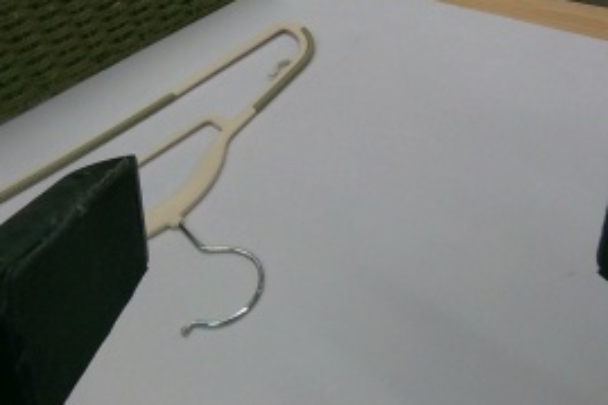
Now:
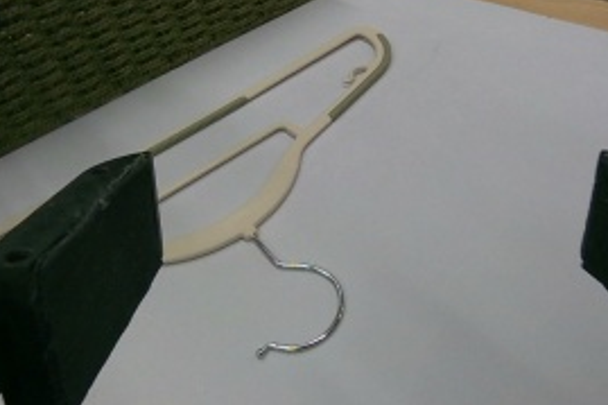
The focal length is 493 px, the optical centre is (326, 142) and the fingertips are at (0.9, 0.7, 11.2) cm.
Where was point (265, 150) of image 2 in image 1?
[192, 143]
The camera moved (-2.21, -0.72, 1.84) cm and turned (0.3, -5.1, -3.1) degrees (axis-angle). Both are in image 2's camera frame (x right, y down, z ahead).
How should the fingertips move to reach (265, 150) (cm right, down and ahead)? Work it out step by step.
In image 1: (192, 143)
Lens distortion: small
With the camera's turn undone = (192, 143) rotated by (-0.3, 5.1, 3.1) degrees = (238, 140)
Parallax in x = 238 - 265 = -27 px
Pixels from centre = 238 - 326 = -88 px
Depth = (focal length · move right - pixels from centre · move ahead) / parallax = (493 · (-2.21) - (-88) · 1.84) / (-27) = (-1089.53 - (-161.92)) / (-27) = -927.61 / (-27) = 34.4 cm
Right of the camera = (x - centre x) · depth / focal length = (265 - 326) · 34.4 / 493 = -4.3 cm
Down from the camera = (y - centre y) · depth / focal length = (150 - 142) · 34.4 / 493 = 0.6 cm
Offset = (right, down, depth) - fingertips = (-4.3, 0.6, 34.4) - (0.9, 0.7, 11.2) = (-5.2, -0.1, 23.2) cm
Between the fingers? no
